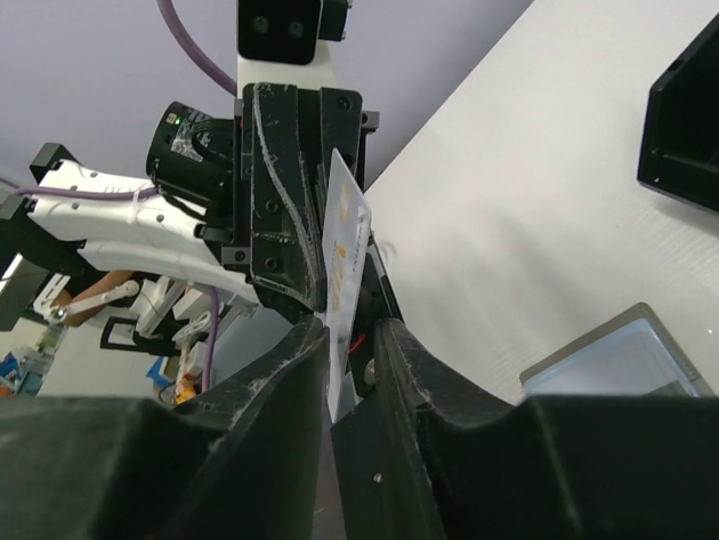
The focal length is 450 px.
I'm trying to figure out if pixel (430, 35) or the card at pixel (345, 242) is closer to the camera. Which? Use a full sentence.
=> Checking pixel (430, 35) against the card at pixel (345, 242), the one with less depth is the card at pixel (345, 242).
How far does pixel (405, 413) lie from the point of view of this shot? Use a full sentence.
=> From where the picture was taken, pixel (405, 413) is about 6.6 centimeters away.
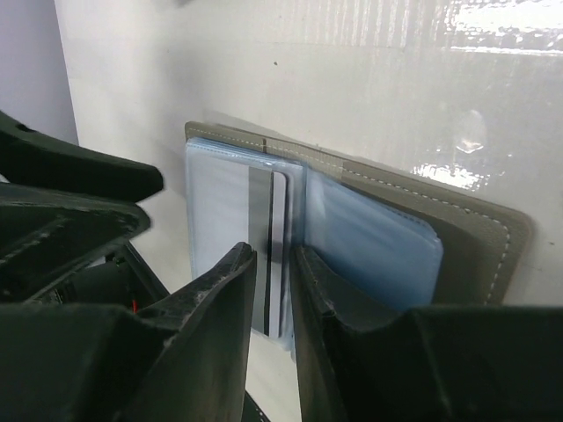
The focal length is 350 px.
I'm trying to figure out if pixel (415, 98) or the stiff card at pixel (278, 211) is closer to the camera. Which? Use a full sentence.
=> Checking pixel (415, 98) against the stiff card at pixel (278, 211), the one with less depth is pixel (415, 98).
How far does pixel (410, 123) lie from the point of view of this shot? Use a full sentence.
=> From where the picture was taken, pixel (410, 123) is about 10.3 centimeters away.
